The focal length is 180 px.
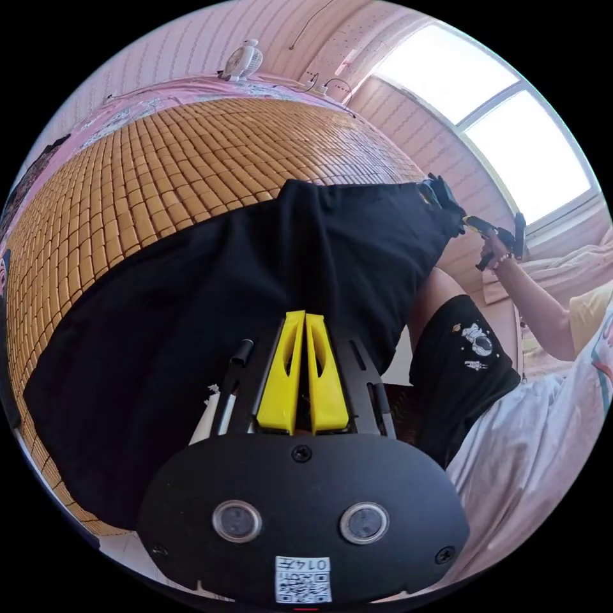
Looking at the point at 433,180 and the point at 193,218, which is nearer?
the point at 193,218

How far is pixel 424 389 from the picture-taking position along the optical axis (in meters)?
0.271

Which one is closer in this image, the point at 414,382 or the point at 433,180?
the point at 414,382

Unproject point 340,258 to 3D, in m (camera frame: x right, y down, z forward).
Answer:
(0.046, -0.075, 0.243)

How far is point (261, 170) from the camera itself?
0.829 feet

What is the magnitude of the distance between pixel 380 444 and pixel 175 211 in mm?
300

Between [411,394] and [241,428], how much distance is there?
0.418 meters

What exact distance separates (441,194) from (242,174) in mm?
762

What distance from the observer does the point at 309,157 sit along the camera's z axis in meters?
0.312

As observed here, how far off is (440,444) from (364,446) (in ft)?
0.883

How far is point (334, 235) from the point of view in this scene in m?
0.246

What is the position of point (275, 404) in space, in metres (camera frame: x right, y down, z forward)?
(-0.013, 0.037, 0.066)

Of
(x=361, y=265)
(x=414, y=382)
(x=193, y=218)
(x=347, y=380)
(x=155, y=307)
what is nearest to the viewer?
(x=347, y=380)

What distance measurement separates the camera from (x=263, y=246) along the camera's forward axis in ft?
0.663

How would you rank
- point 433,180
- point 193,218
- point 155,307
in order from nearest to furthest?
1. point 155,307
2. point 193,218
3. point 433,180

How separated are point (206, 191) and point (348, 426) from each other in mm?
313

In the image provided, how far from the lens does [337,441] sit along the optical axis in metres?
0.048

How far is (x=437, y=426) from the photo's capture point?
0.204 meters

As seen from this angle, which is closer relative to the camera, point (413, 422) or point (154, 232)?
point (154, 232)

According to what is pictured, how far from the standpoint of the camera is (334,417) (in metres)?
0.061

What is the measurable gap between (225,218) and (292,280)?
0.115 meters

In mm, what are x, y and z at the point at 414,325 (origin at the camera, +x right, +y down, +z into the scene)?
(245, 30, 370)

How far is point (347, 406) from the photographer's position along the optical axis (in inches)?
2.59
